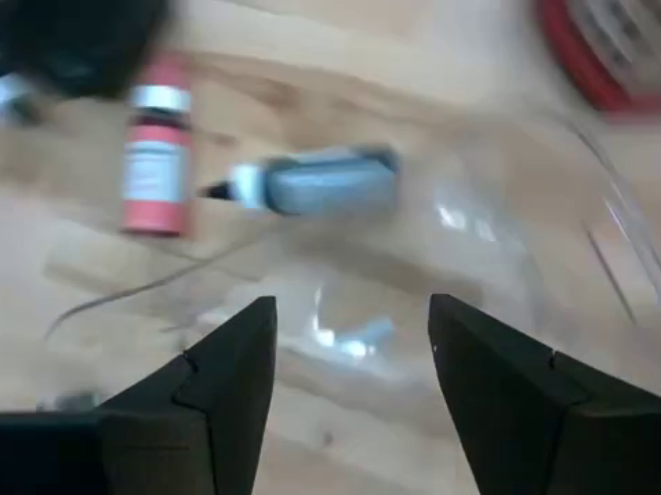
Prompt: What is the distance between the point at (605, 247) and the point at (370, 22), measured point to point in centimetres? A rough figure will do.
Response: Approx. 20 centimetres.

Prompt: What is the distance between the point at (516, 313) and the point at (549, 308), measured point to point in centimetres? A rough figure will do.
Response: Approx. 2 centimetres.

Prompt: What is the distance between the point at (480, 331) and the point at (192, 160), measured point to point in centimetres? A rough figure will do.
Response: Approx. 26 centimetres.

Prompt: Depth of the point at (370, 22) from the viewer in centimetres? A rough figure will do.
Response: Approx. 30 centimetres.

Prompt: Looking at this photo, what's the depth of the point at (605, 247) in centimetres? A rough figure will do.
Response: Approx. 27 centimetres.

Prompt: Which is the closer of the two, the point at (549, 308) or the point at (480, 331)?
Response: The point at (480, 331).

Prompt: Could you estimate how far the point at (80, 334) is from the camera in centimetres? A rough figure will do.
Response: Approx. 31 centimetres.

